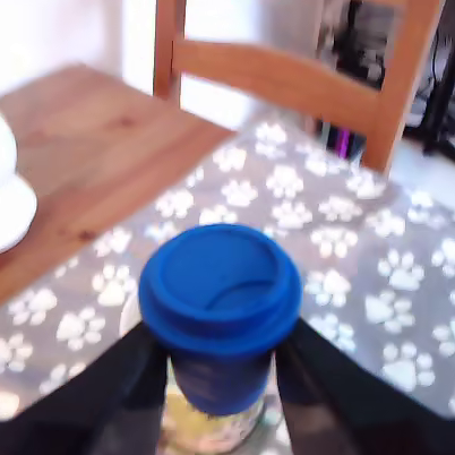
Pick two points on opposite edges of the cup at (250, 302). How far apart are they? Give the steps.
Real size ≈ 2.9 cm
Edge pixels: (166, 347), (297, 278)
Size in the image = √((297 - 166)² + (347 - 278)²) = 148 px
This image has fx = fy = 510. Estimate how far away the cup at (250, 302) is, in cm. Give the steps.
Distance from the camera = focal length · real size / size in the image = 510 · 2.9 / 148 = 10.0 cm
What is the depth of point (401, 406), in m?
0.081
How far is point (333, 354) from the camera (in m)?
0.101
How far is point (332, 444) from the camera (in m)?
0.085
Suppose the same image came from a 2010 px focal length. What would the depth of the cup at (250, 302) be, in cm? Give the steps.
Distance from the camera = focal length · real size / size in the image = 2010 · 2.9 / 148 = 39.4 cm
